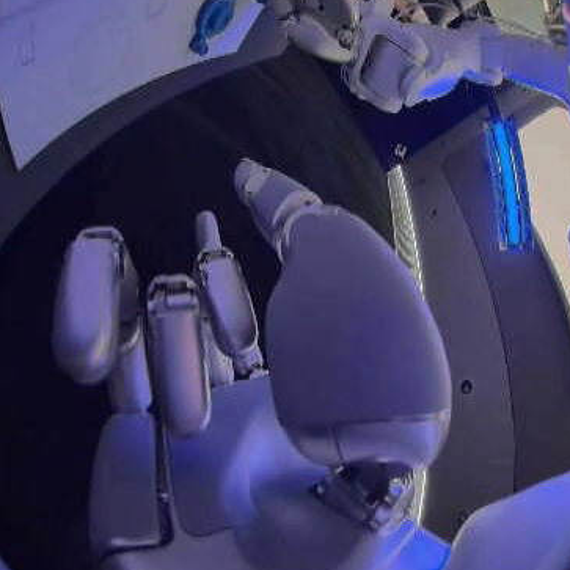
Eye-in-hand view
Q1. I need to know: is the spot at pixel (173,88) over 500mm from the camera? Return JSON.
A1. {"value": false}

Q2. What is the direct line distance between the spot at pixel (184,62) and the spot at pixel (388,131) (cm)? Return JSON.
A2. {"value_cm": 308.9}

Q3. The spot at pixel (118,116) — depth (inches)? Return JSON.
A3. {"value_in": 6.9}

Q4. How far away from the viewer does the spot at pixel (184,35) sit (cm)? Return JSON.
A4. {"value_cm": 15.7}

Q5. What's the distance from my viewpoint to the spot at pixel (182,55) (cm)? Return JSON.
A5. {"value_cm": 18.6}

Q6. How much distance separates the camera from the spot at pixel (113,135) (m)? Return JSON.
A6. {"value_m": 0.188}

